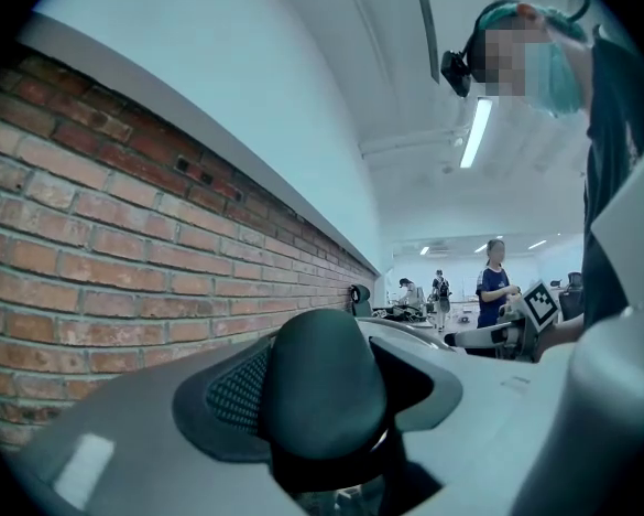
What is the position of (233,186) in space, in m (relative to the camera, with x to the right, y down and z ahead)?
(-0.281, -0.228, 0.469)

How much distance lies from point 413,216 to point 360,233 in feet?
7.038

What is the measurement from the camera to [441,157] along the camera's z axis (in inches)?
82.39

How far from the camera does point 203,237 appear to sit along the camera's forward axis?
382mm

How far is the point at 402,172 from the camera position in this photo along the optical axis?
2.639 m

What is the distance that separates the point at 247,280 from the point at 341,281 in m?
0.941

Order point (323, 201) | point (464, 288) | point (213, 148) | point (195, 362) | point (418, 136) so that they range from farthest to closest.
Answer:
point (464, 288) → point (418, 136) → point (323, 201) → point (213, 148) → point (195, 362)

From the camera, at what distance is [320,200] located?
0.719 metres

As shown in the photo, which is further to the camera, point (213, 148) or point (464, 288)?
point (464, 288)

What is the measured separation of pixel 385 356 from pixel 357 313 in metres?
1.309

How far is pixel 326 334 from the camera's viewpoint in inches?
3.96

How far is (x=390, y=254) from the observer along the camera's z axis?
3208 mm

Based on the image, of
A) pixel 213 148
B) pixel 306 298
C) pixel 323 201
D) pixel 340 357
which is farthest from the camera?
pixel 306 298

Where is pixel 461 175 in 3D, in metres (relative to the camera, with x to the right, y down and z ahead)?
(2.819, -1.648, 2.575)

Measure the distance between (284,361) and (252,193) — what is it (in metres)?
0.583

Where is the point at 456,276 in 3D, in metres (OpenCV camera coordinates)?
(4.302, 0.582, 4.491)

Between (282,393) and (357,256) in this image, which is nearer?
(282,393)

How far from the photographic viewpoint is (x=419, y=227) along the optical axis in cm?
286.0

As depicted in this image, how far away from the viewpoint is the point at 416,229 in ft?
9.451

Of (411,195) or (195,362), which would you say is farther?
(411,195)

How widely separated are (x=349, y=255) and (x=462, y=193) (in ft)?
9.565

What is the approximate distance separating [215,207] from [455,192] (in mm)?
3816

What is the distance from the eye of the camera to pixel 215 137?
11.93 inches
